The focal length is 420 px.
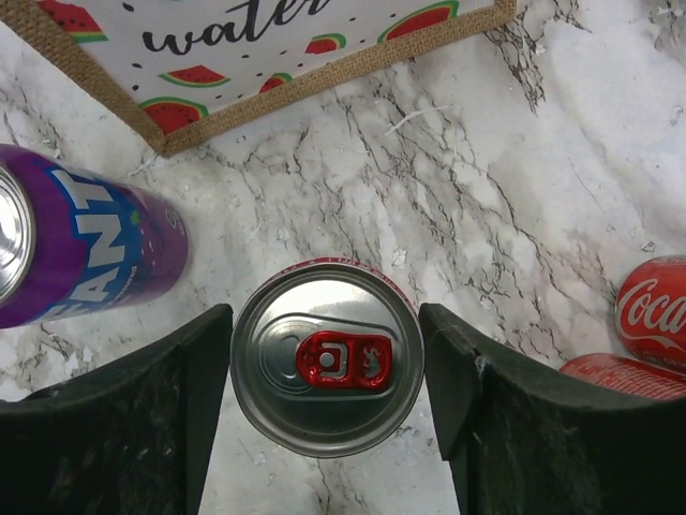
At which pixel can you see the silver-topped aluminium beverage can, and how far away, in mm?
(327, 359), 110 mm

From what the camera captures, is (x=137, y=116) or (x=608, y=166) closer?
(x=137, y=116)

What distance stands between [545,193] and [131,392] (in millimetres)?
237

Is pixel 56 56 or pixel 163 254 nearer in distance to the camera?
pixel 56 56

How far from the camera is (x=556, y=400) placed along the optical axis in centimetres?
6.3

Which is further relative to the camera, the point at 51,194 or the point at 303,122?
the point at 303,122

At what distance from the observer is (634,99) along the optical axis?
0.245 m

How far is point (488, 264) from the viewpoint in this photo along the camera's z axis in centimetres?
24.4

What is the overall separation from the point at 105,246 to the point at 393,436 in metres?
0.180

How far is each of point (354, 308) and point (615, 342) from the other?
205 millimetres

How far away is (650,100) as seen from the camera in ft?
0.803

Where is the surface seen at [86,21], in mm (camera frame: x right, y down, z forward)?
(-92, -84, 148)

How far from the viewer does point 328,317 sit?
0.111 m

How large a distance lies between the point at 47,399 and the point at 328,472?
0.203 m

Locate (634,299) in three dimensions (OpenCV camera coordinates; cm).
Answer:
(15.2, 2.1, 22.0)

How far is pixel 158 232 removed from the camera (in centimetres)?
20.2

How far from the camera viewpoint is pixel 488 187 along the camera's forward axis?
0.245 m

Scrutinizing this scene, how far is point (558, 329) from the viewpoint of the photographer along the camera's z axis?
0.243m
